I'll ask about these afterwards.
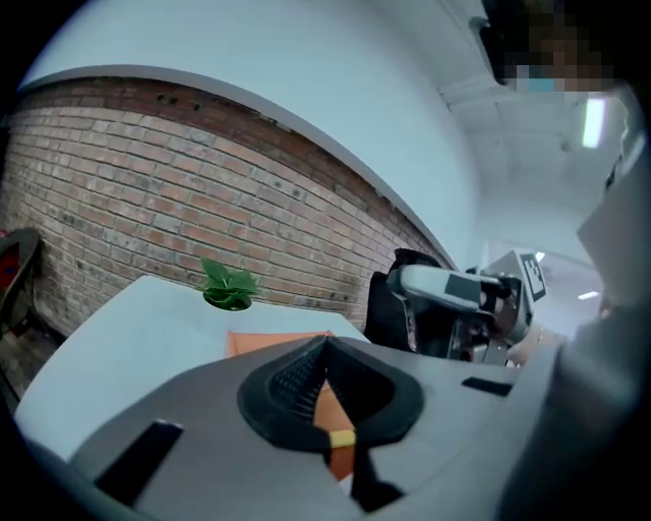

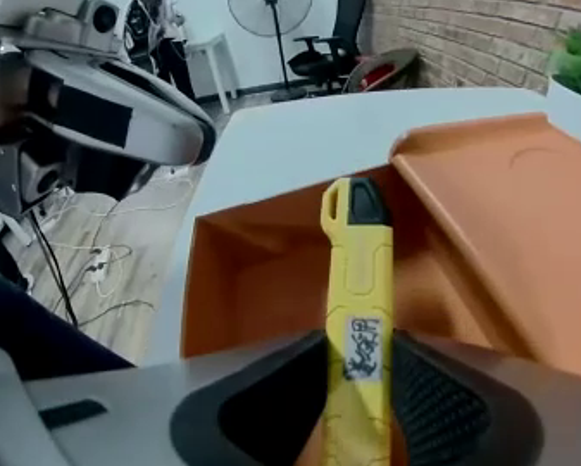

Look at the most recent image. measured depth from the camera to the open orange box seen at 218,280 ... 16.4 centimeters
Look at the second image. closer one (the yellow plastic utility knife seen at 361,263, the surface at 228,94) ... The yellow plastic utility knife seen at 361,263
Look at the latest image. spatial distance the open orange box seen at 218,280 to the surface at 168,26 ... 229.8 centimeters
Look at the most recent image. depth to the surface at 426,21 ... 87.2 centimeters
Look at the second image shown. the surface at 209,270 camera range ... 15.7 centimeters
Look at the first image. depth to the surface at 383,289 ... 77.4 centimeters
